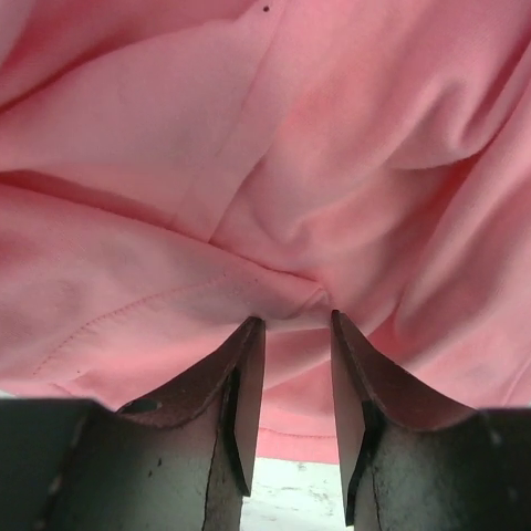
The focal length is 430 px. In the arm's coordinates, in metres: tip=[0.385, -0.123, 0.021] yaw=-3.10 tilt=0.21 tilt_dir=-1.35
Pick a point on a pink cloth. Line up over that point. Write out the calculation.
Pink cloth: pixel (167, 172)
Spot straight below the gripper: (295, 319)
Gap right in the image ~ -0.033 m
Gap up in the image ~ 0.056 m
Image right, in the arm's axes = (cos(yaw), sin(yaw)) = (cos(-3.10), sin(-3.10)) = (-0.999, -0.042)
Image up, in the arm's axes = (-sin(yaw), cos(yaw)) = (0.042, -0.999)
Move = gap right * image right + gap up * image up = -0.033 * (-0.999, -0.042) + 0.056 * (0.042, -0.999) = (0.035, -0.055) m
New position = tip + move = (0.385, -0.123) + (0.035, -0.055) = (0.420, -0.178) m
Length of the move = sqrt(0.035**2 + (-0.055)**2) = 0.065 m
Lined up to begin with (within 0.02 m)? 0.065 >= 0.02, so no
